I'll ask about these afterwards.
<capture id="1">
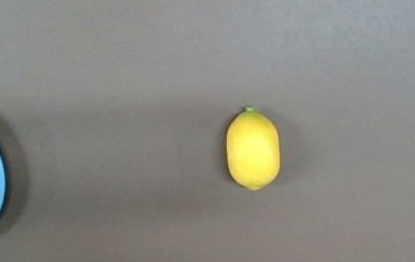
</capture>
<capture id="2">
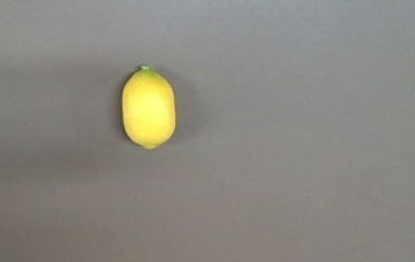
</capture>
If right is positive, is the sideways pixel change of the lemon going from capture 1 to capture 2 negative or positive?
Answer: negative
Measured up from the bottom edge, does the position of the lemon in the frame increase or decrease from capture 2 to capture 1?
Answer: decrease
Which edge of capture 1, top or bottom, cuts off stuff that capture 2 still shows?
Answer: bottom
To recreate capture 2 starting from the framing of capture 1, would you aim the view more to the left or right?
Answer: right
